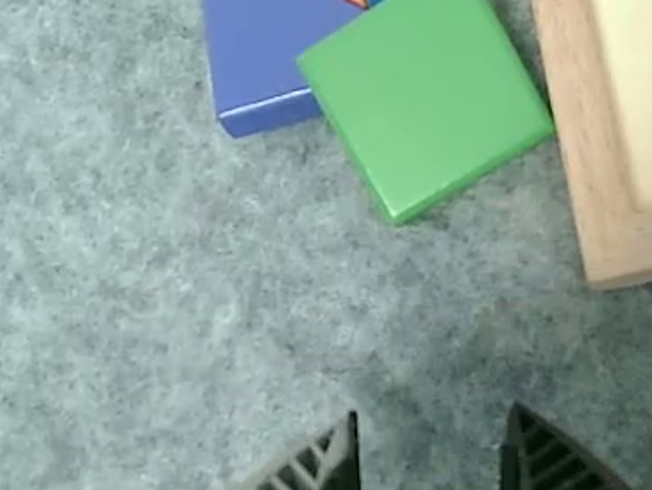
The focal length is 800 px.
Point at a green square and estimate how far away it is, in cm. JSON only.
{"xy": [424, 88], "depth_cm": 14.3}
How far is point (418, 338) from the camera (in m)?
0.149
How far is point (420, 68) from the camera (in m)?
0.143
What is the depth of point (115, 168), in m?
0.170
